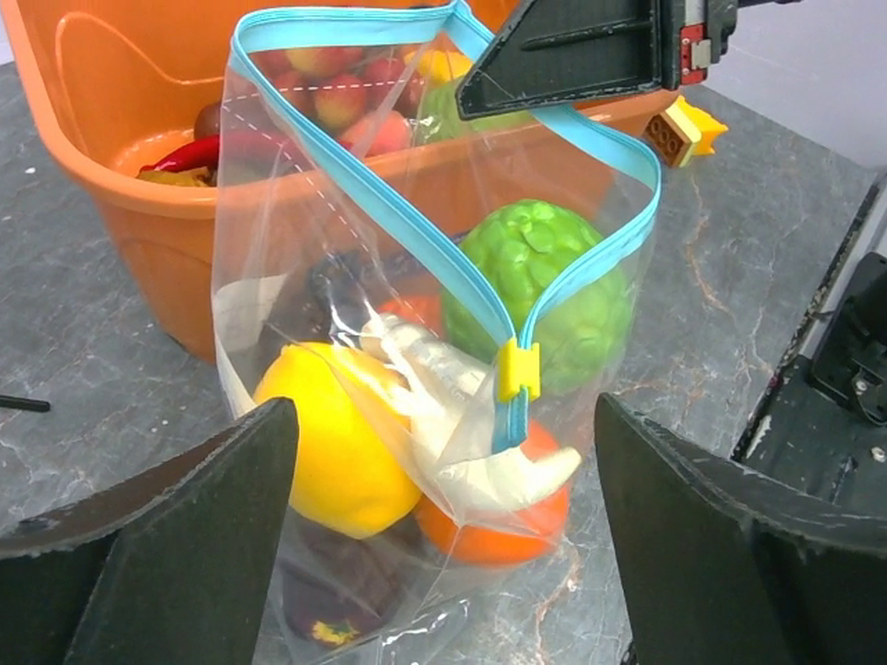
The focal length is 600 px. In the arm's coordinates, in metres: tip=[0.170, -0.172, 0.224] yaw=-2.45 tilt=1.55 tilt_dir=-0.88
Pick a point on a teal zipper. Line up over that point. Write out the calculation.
Teal zipper: pixel (301, 27)
Where the gripper would land: (394, 617)
Error right in the picture ≈ -0.052 m
Error up in the picture ≈ 0.130 m
Picture right, in the arm's axes = (cos(yaw), sin(yaw)) = (cos(-2.45), sin(-2.45)) = (-0.770, -0.638)
Picture up, in the arm's axes = (-sin(yaw), cos(yaw)) = (0.638, -0.770)
Move = error right * picture right + error up * picture up = -0.052 * (-0.770, -0.638) + 0.130 * (0.638, -0.770) = (0.123, -0.067) m
New position = tip + move = (0.170, -0.172) + (0.123, -0.067) = (0.293, -0.239) m
Distance to move = sqrt(0.123^2 + (-0.067)^2) = 0.140 m
Lined up already (within 0.02 m)? 0.140 >= 0.02, so no
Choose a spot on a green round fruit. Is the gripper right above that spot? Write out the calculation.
Green round fruit: pixel (534, 236)
Where the gripper would land: (394, 617)
Error right in the picture ≈ 0.033 m
Error up in the picture ≈ 0.079 m
Picture right, in the arm's axes = (cos(yaw), sin(yaw)) = (cos(-2.45), sin(-2.45)) = (-0.770, -0.638)
Picture up, in the arm's axes = (-sin(yaw), cos(yaw)) = (0.638, -0.770)
Move = error right * picture right + error up * picture up = 0.033 * (-0.770, -0.638) + 0.079 * (0.638, -0.770) = (0.025, -0.082) m
New position = tip + move = (0.170, -0.172) + (0.025, -0.082) = (0.195, -0.254) m
Distance to move = sqrt(0.025^2 + (-0.082)^2) = 0.086 m
Lined up (within 0.02 m)? 0.086 >= 0.02, so no
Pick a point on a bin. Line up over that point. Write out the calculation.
Bin: pixel (117, 58)
Where the gripper would land: (394, 617)
Error right in the picture ≈ -0.221 m
Error up in the picture ≈ 0.339 m
Picture right, in the arm's axes = (cos(yaw), sin(yaw)) = (cos(-2.45), sin(-2.45)) = (-0.770, -0.638)
Picture up, in the arm's axes = (-sin(yaw), cos(yaw)) = (0.638, -0.770)
Move = error right * picture right + error up * picture up = -0.221 * (-0.770, -0.638) + 0.339 * (0.638, -0.770) = (0.386, -0.120) m
New position = tip + move = (0.170, -0.172) + (0.386, -0.120) = (0.556, -0.292) m
Distance to move = sqrt(0.386^2 + (-0.120)^2) = 0.404 m
Lined up already (within 0.02 m)? 0.404 >= 0.02, so no
